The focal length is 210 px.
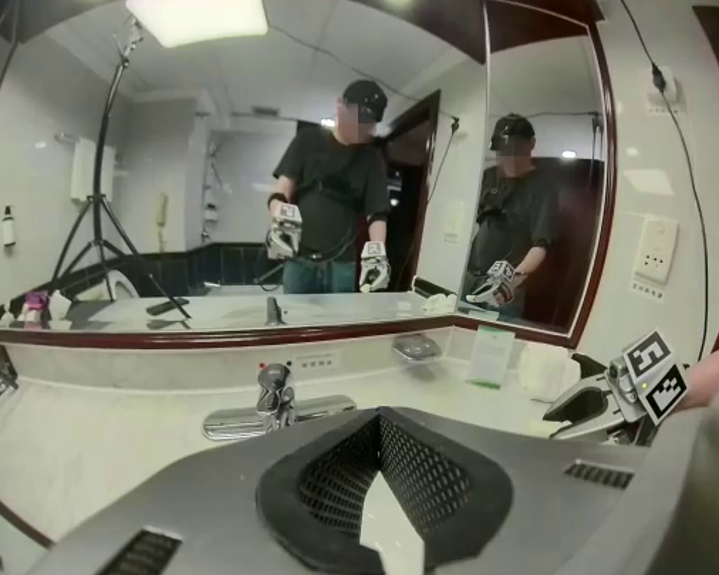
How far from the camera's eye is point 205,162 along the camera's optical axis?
1605mm

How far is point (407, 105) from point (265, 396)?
1.707m

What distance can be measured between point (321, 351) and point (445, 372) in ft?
1.052

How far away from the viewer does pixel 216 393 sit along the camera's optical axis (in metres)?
0.355

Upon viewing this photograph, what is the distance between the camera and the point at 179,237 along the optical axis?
1.379 metres

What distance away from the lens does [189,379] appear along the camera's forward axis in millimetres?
338

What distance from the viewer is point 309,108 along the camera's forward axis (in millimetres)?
1572

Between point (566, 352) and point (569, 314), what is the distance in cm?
11.5

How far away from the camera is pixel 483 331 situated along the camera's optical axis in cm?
45.6

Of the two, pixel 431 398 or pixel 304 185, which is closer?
pixel 431 398

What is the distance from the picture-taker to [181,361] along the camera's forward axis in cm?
32.4

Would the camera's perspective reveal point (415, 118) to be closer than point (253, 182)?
Yes

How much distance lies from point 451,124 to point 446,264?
675mm

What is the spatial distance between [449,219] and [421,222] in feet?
0.716

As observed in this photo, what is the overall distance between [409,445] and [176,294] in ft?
6.717

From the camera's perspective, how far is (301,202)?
931 mm

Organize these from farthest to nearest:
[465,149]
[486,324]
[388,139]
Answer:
[388,139] > [465,149] > [486,324]

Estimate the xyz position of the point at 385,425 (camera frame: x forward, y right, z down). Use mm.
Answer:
(92, 12, 68)

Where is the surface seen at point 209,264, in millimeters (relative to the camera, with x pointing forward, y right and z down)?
(1993, -1559, -251)

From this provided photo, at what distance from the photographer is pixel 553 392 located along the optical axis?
1.157 feet

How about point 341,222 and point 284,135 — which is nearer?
point 341,222

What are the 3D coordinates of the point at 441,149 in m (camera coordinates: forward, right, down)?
(0.924, 0.396, -0.696)

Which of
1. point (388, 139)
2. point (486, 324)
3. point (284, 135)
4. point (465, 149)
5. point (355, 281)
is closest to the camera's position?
point (486, 324)
